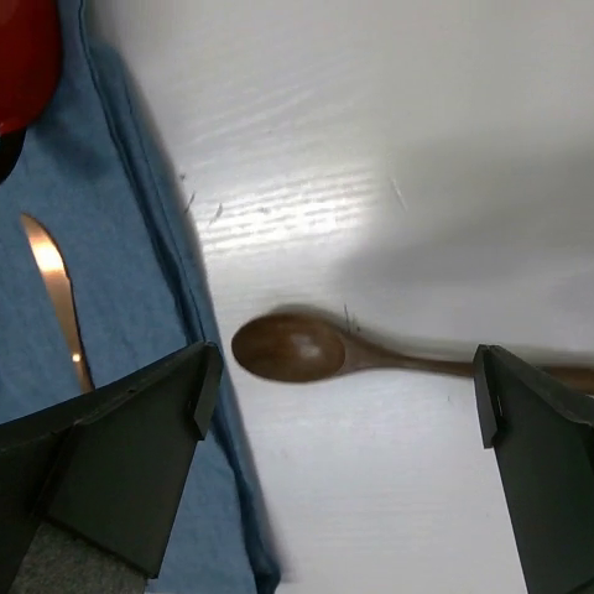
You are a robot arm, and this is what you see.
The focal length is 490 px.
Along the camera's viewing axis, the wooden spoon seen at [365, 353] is 8.1 inches out.
